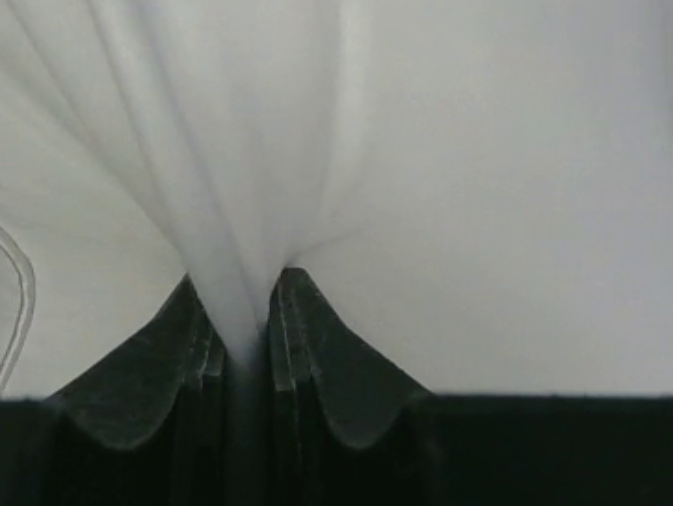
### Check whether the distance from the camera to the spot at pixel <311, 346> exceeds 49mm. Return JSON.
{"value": true}

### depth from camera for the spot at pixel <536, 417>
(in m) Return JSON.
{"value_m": 0.035}

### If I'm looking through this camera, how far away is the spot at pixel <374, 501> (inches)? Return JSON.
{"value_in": 1.8}

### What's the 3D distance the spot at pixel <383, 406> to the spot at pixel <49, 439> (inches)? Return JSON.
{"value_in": 2.0}

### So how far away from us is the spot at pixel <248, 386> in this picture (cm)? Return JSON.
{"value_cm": 10.6}

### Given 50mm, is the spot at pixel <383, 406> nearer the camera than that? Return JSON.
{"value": false}

